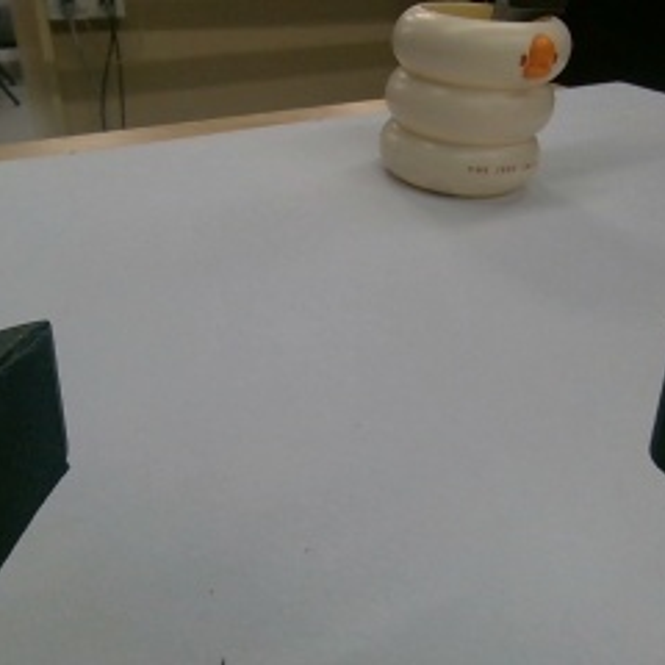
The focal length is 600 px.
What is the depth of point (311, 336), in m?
0.248
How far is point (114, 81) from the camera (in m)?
1.450
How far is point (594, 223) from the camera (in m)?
0.354
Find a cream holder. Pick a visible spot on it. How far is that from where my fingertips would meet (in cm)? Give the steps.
Where the fingertips would meet: pixel (347, 343), depth ≈ 11.2 cm
Cream holder: pixel (472, 92), depth ≈ 33.8 cm
Ahead = object depth − fingertip depth = 33.8 − 11.2 = 22.6 cm
Right of the fingertips ≈ 9.1 cm
Down from the fingertips ≈ -13.8 cm
Total distance = √(ahead² + right² + down²) = √(22.6² + 9.1² + (-13.8)²) = 28.0 cm
